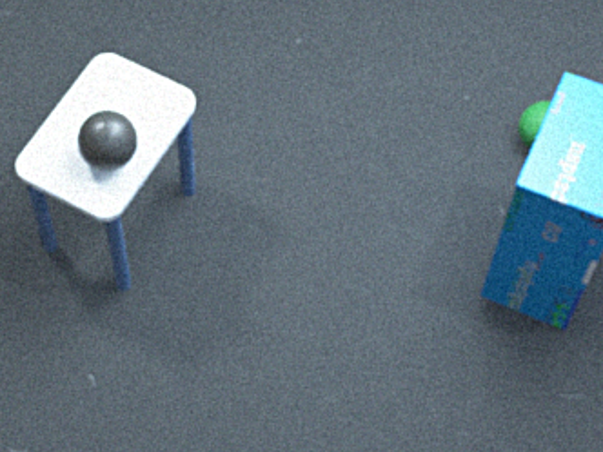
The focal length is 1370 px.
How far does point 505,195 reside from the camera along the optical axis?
3.537 feet

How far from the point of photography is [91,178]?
93.0 centimetres

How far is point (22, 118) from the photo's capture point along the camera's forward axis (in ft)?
3.601

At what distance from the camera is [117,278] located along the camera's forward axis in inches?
39.71

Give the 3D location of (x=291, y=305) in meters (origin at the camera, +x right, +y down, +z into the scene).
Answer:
(-0.008, 0.059, 1.025)

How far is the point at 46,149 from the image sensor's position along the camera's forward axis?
0.940m

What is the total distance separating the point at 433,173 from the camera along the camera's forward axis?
1.085m

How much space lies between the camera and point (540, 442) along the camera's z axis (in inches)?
38.65

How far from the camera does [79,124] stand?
0.951m

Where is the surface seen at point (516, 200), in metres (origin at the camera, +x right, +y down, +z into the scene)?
(0.139, -0.017, 0.908)

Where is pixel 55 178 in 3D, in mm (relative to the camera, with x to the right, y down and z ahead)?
(-169, -32, 929)

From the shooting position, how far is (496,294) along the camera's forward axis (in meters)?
1.022
